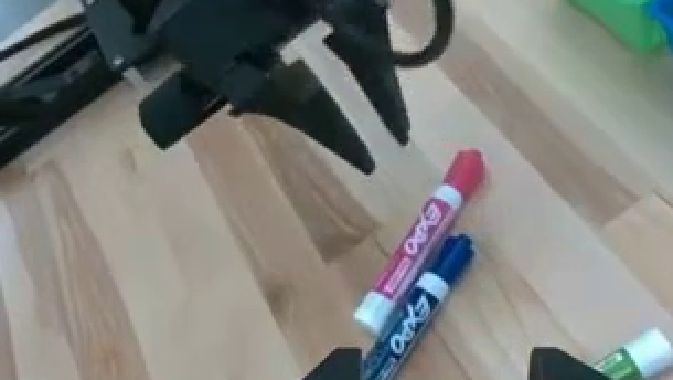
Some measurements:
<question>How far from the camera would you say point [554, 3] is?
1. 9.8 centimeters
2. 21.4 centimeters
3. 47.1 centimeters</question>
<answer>3. 47.1 centimeters</answer>
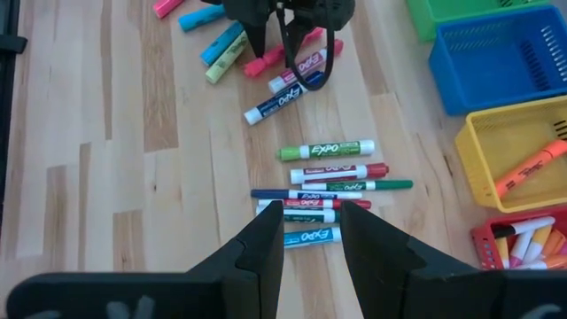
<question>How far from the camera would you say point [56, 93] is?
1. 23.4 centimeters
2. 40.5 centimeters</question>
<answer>2. 40.5 centimeters</answer>
